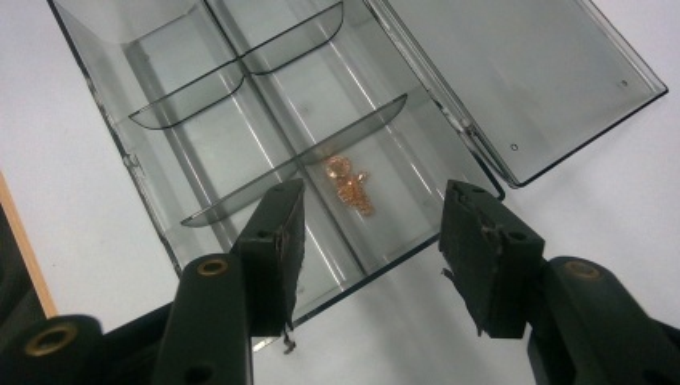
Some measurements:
what depth is the gold trinket at (x=348, y=185) at
I need it in inches.
Answer: 6.9 inches
How far does point (x=570, y=47) lie from the point of view of this shot? I need it in inches.
Answer: 7.5 inches
how far away is point (x=459, y=202) from the camera in this shot
I need it in inches.
Answer: 3.6 inches
Under 10 inches from the camera, point (x=201, y=129)? Reply YES or NO.
Answer: YES
depth from camera for point (x=477, y=45)
I need it in inches.
Answer: 7.6 inches
please estimate depth for point (x=127, y=109)
I need it in inches.
Answer: 7.4 inches
